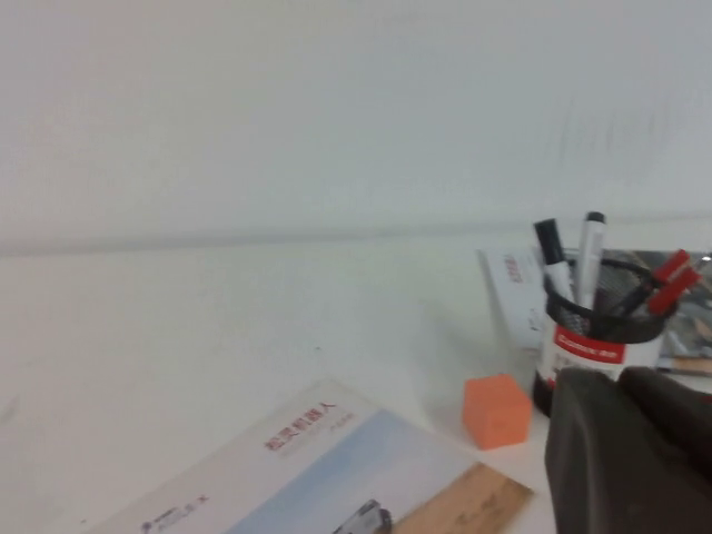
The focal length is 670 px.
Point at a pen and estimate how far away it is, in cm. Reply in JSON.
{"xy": [594, 225], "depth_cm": 47.0}
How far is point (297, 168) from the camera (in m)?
0.743
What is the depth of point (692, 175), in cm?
76.8
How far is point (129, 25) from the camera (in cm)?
65.0
